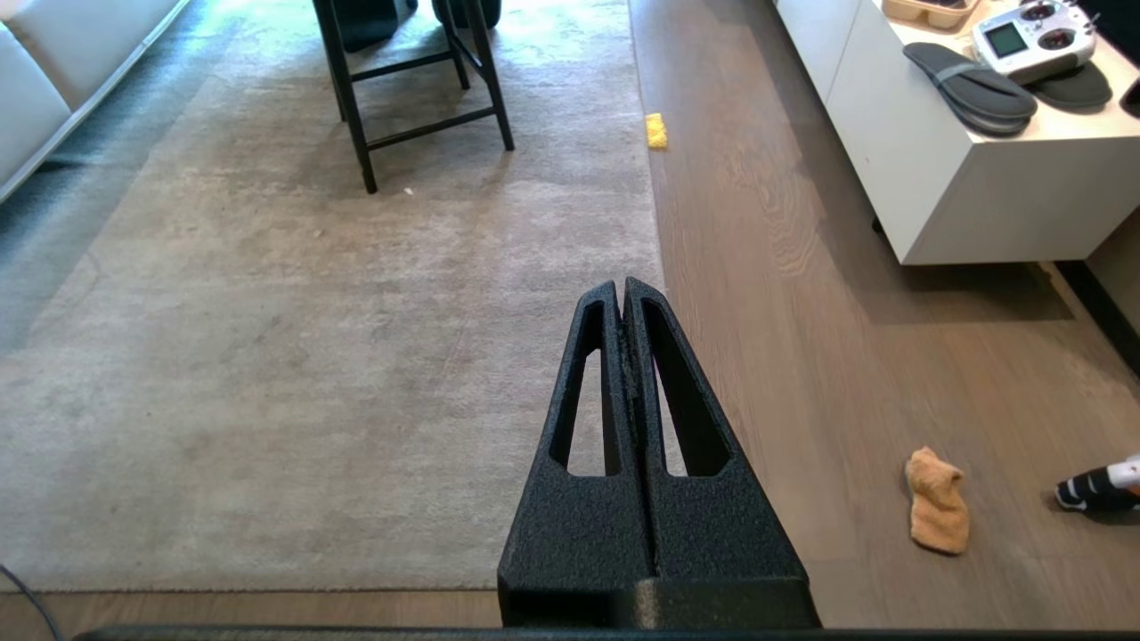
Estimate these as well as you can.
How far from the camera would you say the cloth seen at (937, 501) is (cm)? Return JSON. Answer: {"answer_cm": 94.4}
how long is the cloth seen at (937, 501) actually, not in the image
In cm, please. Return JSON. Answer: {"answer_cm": 16.9}
